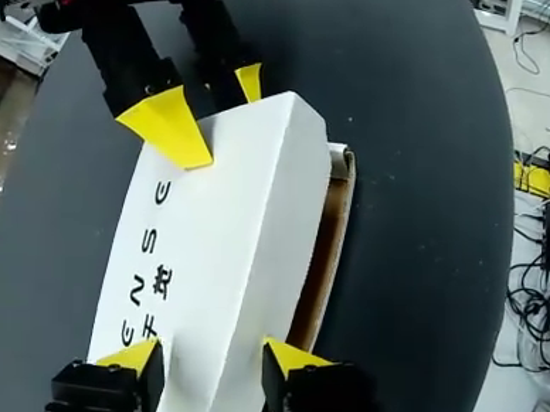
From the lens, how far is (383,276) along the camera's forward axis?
0.159 meters

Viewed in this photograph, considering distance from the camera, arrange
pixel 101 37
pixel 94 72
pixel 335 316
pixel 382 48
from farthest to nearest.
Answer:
pixel 94 72 > pixel 382 48 > pixel 335 316 > pixel 101 37

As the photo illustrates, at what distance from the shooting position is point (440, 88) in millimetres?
175

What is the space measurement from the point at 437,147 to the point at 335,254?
3.74 inches

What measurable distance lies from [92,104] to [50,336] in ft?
0.951

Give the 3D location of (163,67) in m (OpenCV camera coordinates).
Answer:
(-0.040, -0.055, 0.101)

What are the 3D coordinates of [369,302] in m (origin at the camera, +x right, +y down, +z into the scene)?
(0.055, 0.052, 0.158)

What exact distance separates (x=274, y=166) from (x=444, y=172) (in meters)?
0.116

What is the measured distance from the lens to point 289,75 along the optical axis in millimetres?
218

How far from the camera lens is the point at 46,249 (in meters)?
0.275

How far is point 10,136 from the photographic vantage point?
91.16 inches

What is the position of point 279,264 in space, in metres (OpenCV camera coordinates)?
(0.002, 0.022, 0.111)

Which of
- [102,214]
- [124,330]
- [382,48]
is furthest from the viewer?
[102,214]

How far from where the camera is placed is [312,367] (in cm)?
8.3

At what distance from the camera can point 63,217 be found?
27.5 cm

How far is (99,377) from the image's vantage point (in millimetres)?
66

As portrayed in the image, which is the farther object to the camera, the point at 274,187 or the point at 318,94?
the point at 318,94

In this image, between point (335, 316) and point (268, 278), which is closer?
point (268, 278)

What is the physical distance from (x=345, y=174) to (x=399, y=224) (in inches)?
1.69

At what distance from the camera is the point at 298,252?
122 mm

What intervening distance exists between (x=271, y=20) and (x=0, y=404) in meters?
0.679

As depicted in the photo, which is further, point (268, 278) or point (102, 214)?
point (102, 214)

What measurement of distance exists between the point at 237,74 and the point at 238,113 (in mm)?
23
